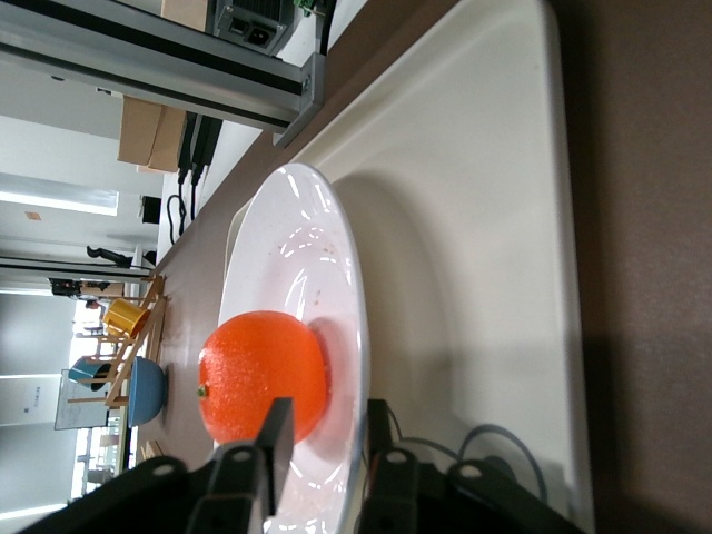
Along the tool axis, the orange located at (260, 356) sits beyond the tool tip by 0.05 m.
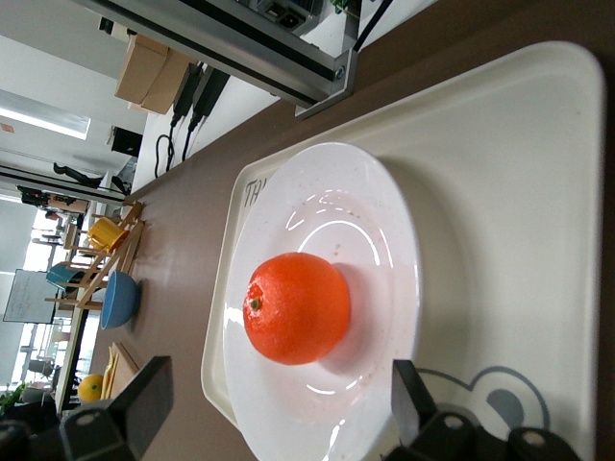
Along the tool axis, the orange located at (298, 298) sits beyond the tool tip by 0.06 m.
